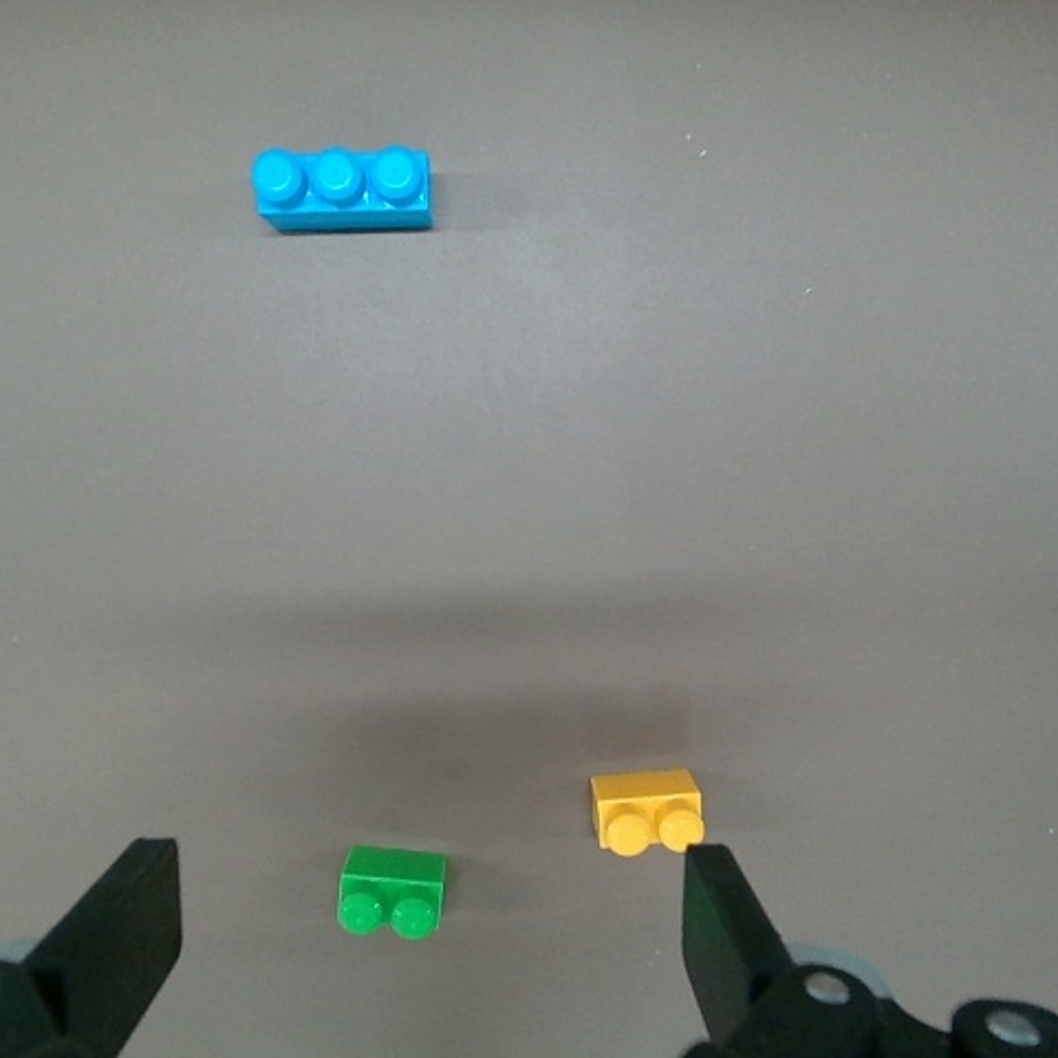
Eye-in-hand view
Input: How much is the width of the yellow block?
Output: Close to 44 mm.
Input: Next, the distance between the blue three-stud brick @ (342,190) and the yellow block @ (649,807).
Output: They're about 392 mm apart.
Input: Planning a pinch grasp on the green two-stud brick @ (393,891): how wide is it?
Output: I'd put it at 63 mm.
Input: How long is the yellow block?
Output: Best guess, 64 mm.
Input: Give the depth of the blue three-stud brick @ (342,190) relative to the camera.
Output: Looks like 460 mm.
